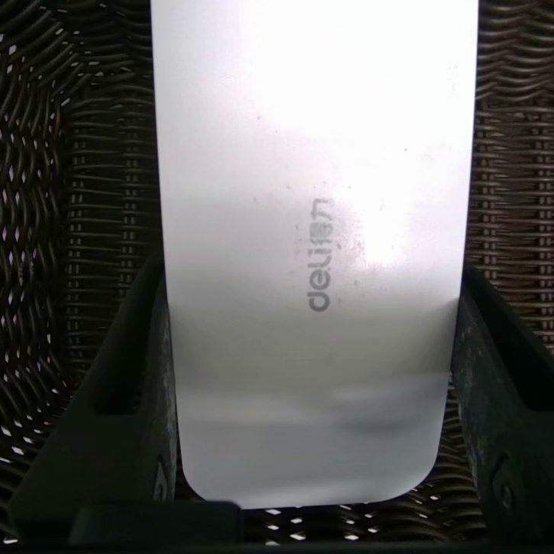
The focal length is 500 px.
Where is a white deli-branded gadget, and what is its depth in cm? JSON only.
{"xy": [315, 89], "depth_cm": 10.1}
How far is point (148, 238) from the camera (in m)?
0.20
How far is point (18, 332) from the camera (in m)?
0.18
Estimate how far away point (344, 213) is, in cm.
10.7
